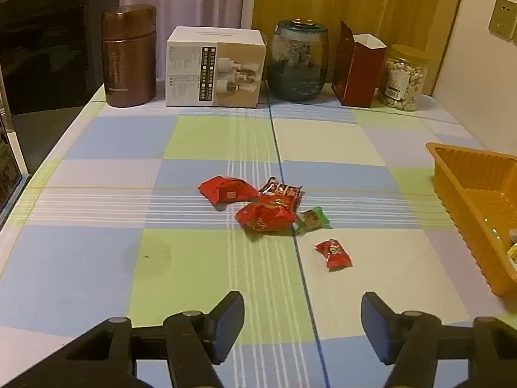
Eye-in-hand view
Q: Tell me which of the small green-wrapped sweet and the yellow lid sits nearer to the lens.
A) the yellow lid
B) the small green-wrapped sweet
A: B) the small green-wrapped sweet
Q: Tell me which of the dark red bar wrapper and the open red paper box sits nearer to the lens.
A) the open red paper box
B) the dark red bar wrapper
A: B) the dark red bar wrapper
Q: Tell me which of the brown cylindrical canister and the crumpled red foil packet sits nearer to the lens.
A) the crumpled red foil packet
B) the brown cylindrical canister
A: A) the crumpled red foil packet
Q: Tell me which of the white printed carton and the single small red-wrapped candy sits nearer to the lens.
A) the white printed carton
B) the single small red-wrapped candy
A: B) the single small red-wrapped candy
